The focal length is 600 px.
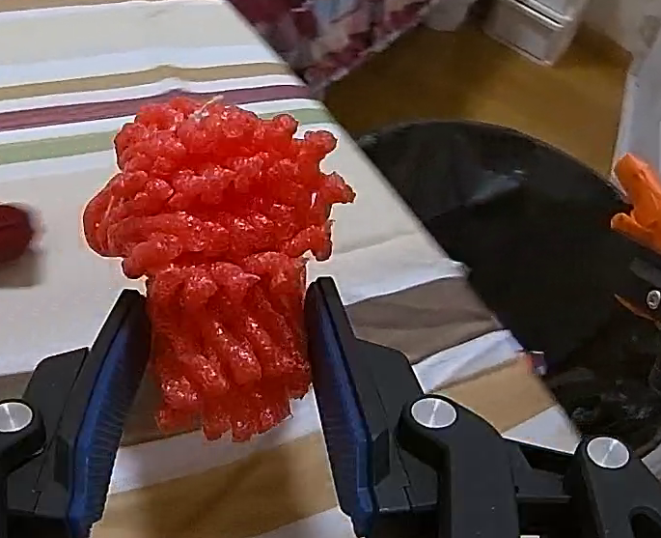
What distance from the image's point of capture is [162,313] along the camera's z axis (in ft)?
0.327

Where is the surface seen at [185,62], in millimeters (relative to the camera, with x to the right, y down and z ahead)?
(-69, -99, 267)

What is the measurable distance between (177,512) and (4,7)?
0.275 m

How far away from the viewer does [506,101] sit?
61.53 inches

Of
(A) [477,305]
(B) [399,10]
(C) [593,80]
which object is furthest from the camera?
(C) [593,80]

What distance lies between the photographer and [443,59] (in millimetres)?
1631

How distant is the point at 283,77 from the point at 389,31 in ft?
2.975

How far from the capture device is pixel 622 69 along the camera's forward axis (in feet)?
6.374

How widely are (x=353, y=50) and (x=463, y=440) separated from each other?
979 mm

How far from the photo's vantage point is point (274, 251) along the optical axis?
0.341 ft

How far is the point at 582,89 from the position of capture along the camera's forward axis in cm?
174.7

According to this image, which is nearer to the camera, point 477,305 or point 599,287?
point 477,305

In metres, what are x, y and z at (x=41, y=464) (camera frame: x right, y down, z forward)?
(-0.038, 0.028, 0.071)

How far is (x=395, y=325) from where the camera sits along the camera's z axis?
0.200 meters

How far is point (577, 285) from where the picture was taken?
43.2cm

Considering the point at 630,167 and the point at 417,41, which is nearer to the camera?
the point at 630,167

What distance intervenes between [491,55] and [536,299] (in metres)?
1.476
